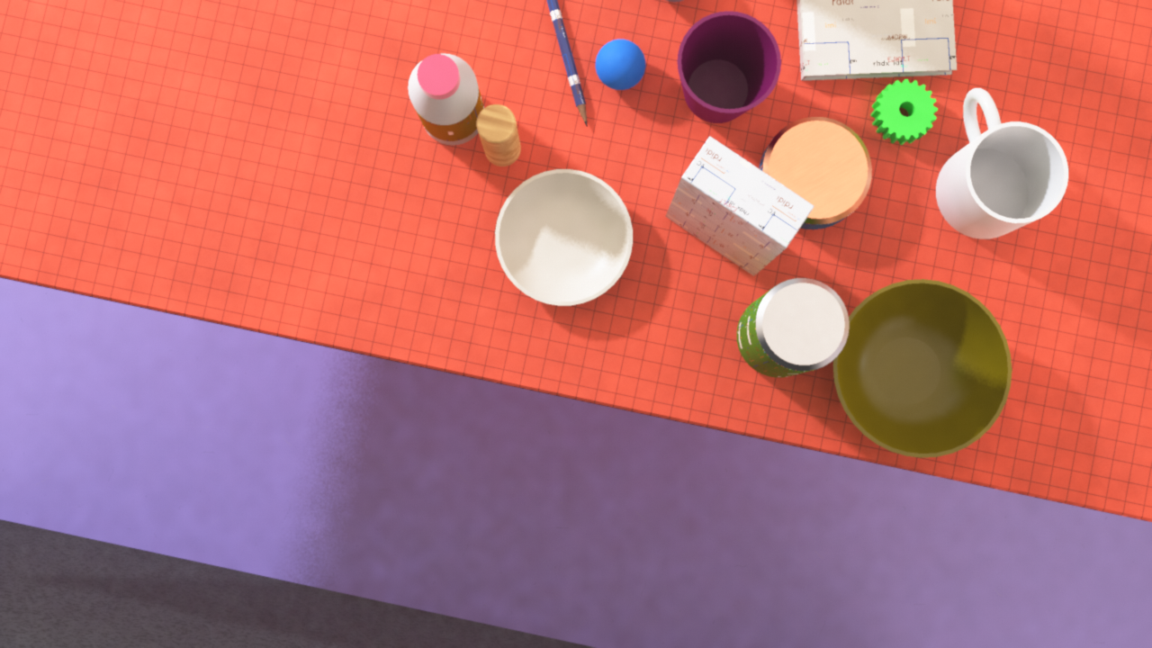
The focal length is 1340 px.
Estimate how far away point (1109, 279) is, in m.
1.067
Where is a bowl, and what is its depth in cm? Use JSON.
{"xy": [563, 237], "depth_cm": 106.6}
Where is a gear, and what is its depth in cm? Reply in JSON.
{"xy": [912, 103], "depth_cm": 105.9}
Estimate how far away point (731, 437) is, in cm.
176.9
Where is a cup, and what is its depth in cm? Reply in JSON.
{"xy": [727, 66], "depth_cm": 107.7}
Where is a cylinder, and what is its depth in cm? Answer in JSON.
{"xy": [499, 135], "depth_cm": 98.6}
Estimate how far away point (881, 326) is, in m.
1.055
